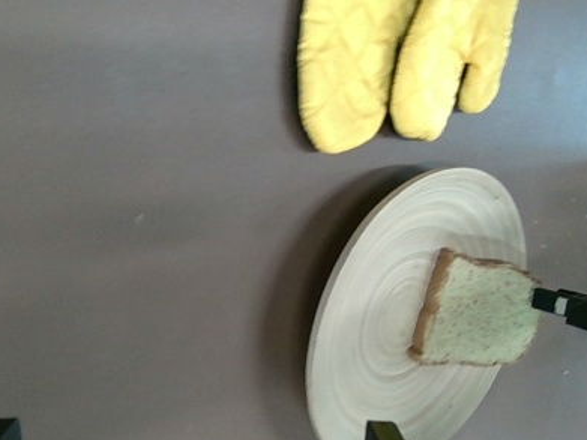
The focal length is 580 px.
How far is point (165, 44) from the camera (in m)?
0.379
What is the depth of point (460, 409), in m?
0.638
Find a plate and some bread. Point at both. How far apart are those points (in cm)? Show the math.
Plate: at (364, 377), depth ≈ 54.2 cm
Bread: at (476, 319), depth ≈ 57.7 cm
Offset across the image ≈ 13.0 cm
Depth offset = 57.7 - 54.2 = 3.5 cm
Straight-line distance = √(offset across the image² + depth offset²) = √(13.0² + 3.5²) = 13.5 cm
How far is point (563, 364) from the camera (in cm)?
81.7
